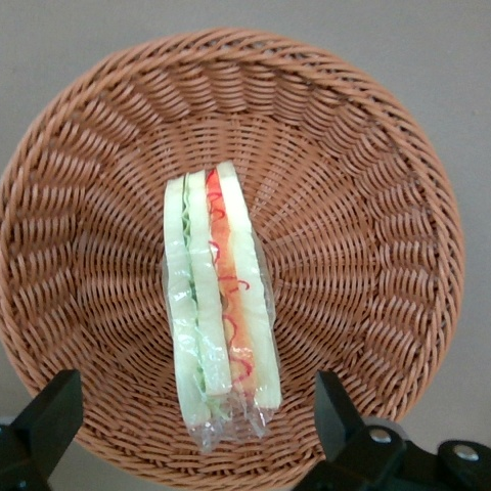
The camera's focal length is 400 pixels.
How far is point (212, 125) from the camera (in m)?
0.27
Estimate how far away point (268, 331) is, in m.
0.19
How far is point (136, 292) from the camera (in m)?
0.28
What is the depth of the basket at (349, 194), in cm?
24.6
